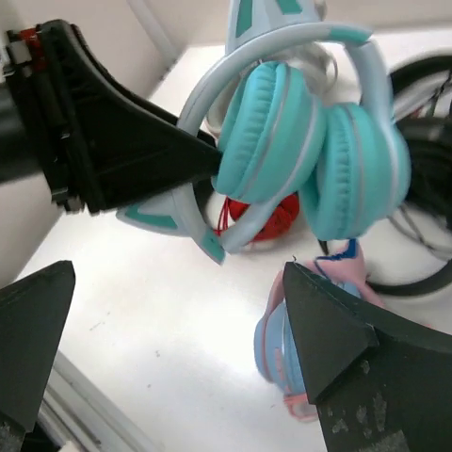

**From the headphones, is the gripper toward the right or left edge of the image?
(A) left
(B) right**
A

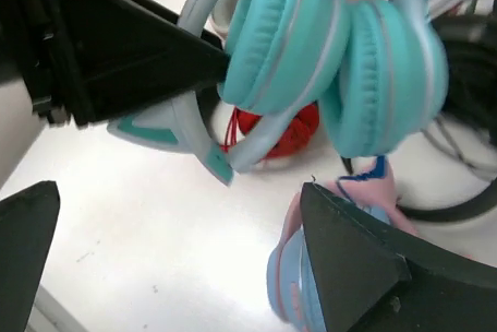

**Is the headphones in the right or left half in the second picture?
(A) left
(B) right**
B

